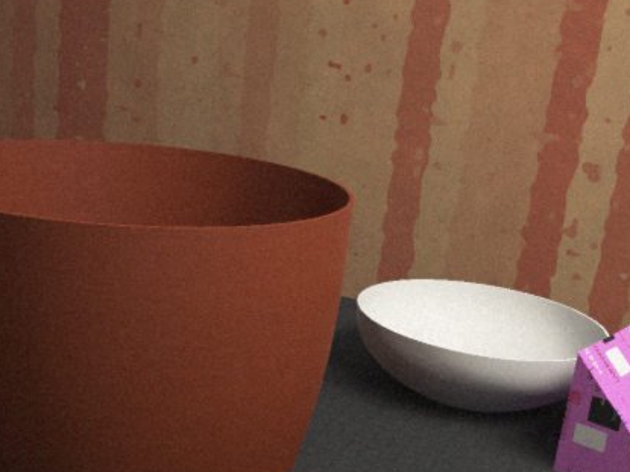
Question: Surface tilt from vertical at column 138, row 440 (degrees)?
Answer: 7 deg.

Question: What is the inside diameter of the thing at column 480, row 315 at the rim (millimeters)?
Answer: 158 millimeters.

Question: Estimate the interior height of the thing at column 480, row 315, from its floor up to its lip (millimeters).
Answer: 46 millimeters.

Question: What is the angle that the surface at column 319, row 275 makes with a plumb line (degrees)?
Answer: 1 deg.

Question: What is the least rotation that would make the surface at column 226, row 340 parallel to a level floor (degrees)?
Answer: 88 deg.

